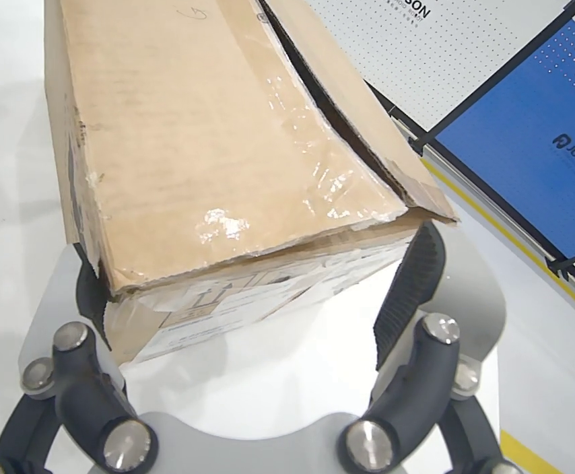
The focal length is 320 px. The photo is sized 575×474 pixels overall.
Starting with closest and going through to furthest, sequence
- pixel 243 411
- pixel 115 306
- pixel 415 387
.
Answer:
pixel 415 387, pixel 115 306, pixel 243 411

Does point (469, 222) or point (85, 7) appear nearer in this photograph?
point (85, 7)

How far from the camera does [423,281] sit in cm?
9.4

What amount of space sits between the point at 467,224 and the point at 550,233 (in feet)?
3.010

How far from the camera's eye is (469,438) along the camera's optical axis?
83 mm

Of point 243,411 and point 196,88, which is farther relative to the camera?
point 243,411

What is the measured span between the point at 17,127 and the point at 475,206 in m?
2.610

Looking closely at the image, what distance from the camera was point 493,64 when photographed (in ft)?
6.291

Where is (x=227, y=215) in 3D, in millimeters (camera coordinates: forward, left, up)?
(128, 24, 7)

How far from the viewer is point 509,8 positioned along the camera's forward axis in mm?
1699

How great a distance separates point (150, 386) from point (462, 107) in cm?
246.6

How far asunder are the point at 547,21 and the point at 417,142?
991 millimetres

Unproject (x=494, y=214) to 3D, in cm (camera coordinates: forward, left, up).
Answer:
(246.8, -152.5, 15.2)

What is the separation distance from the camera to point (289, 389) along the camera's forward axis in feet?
0.972

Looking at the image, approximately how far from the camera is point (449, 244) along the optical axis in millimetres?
95

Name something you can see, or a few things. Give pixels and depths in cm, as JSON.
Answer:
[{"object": "box", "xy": [178, 110], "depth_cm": 13.0}]

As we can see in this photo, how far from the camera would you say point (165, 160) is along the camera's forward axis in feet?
0.391

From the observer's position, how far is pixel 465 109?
84.22 inches
